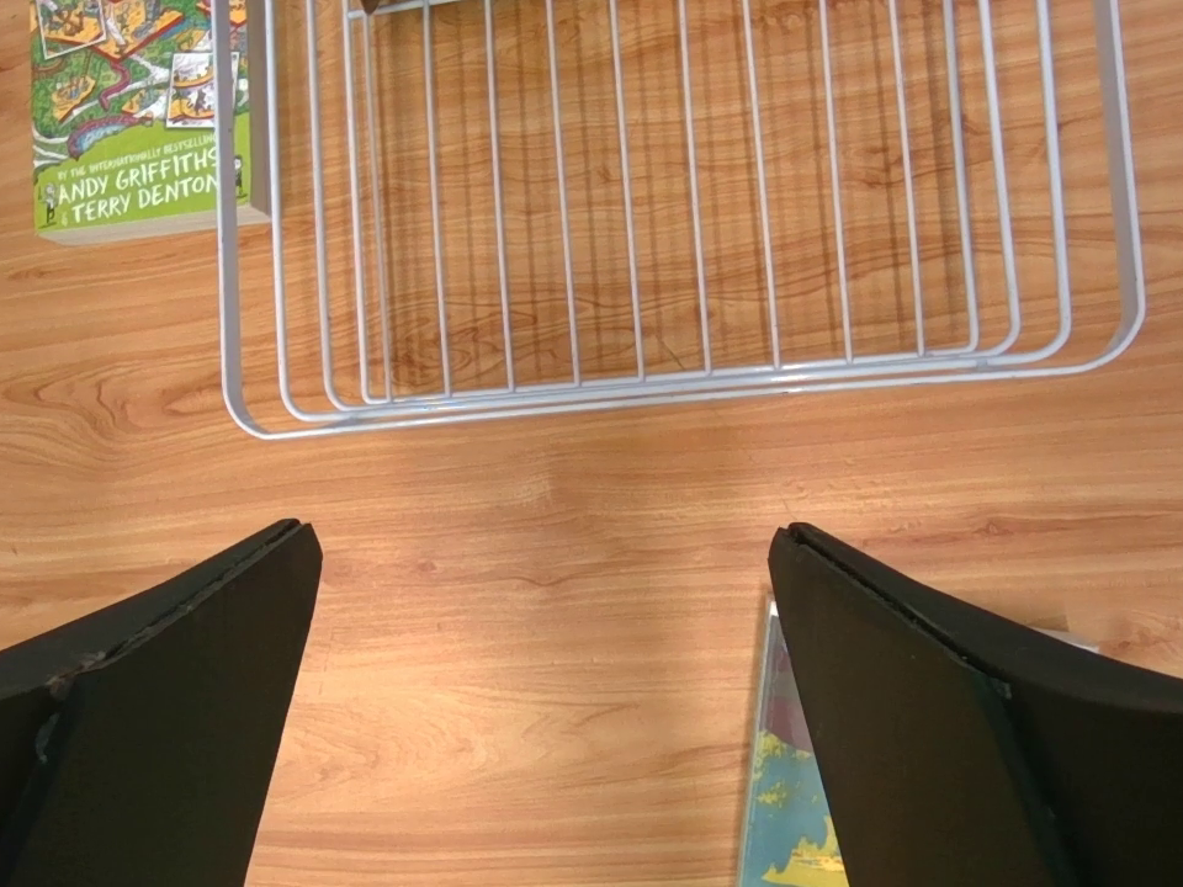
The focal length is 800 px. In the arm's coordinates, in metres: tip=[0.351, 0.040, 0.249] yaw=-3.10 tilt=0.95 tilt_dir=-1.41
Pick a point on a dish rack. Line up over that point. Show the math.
Dish rack: pixel (635, 205)
Where the gripper would land: (631, 504)
Offset right in the picture ~ 0.005 m
Offset up in the picture ~ 0.144 m
Picture right, in the arm's axes = (cos(yaw), sin(yaw)) = (cos(-3.10), sin(-3.10)) = (-0.999, -0.042)
Picture up, in the arm's axes = (-sin(yaw), cos(yaw)) = (0.042, -0.999)
Move = offset right * picture right + offset up * picture up = 0.005 * (-0.999, -0.042) + 0.144 * (0.042, -0.999) = (0.001, -0.144) m
Target = tip + move = (0.351, 0.040) + (0.001, -0.144) = (0.352, -0.104) m
Distance to move = sqrt(0.001**2 + (-0.144)**2) = 0.144 m
Lined up before moving (within 0.02 m)? 0.144 >= 0.02, so no
